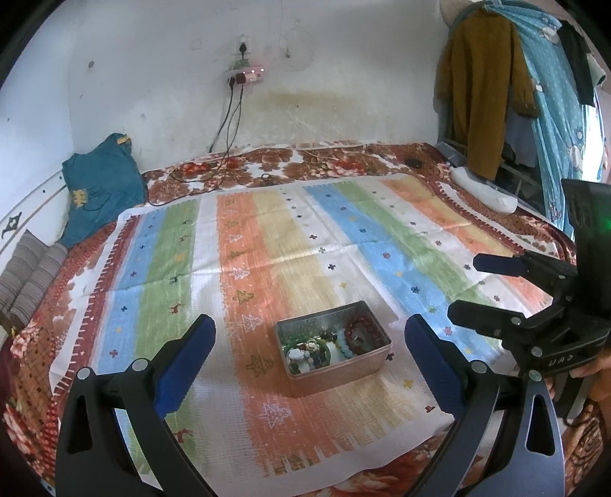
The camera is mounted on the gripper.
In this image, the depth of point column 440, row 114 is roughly 114 centimeters.
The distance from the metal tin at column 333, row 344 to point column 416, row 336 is 28 centimeters.
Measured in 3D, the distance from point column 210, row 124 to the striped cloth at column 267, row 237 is 74 centimeters.
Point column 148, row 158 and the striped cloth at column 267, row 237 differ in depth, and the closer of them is the striped cloth at column 267, row 237.
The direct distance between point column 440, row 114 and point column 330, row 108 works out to 76 centimeters.
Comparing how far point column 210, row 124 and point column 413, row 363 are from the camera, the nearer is point column 413, row 363.
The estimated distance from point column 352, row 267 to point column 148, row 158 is 109 centimeters.
